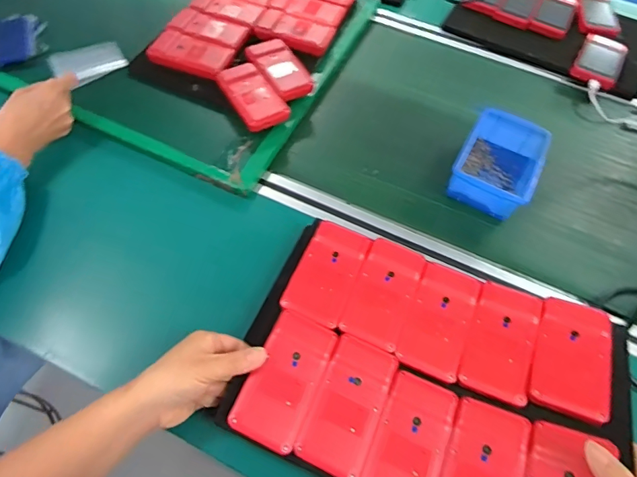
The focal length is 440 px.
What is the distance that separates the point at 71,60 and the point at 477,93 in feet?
2.288

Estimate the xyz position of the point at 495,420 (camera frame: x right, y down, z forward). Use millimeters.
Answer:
(159, 165, 406)

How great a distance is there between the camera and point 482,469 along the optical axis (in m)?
0.384

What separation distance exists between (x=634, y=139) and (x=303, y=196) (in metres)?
0.550

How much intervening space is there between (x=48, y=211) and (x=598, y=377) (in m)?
0.643

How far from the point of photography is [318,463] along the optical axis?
0.382m

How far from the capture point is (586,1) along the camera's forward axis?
889 millimetres

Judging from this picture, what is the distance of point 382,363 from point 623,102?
2.224 feet

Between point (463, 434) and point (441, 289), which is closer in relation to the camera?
point (463, 434)

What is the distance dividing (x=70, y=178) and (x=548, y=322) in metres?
0.605

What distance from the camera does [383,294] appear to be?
0.470 meters

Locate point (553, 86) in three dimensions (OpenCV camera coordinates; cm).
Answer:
(40.6, -26.4, 78.1)

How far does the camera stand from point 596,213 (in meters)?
0.667

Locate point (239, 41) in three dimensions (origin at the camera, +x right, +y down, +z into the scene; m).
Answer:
(-0.129, -0.316, 0.696)

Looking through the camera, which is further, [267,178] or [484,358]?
[267,178]

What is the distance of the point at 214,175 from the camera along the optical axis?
0.579 m

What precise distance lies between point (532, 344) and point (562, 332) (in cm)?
3.3

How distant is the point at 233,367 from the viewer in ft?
1.275

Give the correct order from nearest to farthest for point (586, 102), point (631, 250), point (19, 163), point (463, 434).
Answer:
point (463, 434) → point (19, 163) → point (631, 250) → point (586, 102)

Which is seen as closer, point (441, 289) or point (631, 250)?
point (441, 289)

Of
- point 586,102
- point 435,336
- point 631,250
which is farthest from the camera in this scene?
point 586,102

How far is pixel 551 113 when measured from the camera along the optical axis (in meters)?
0.774

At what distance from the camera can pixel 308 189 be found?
0.613 metres
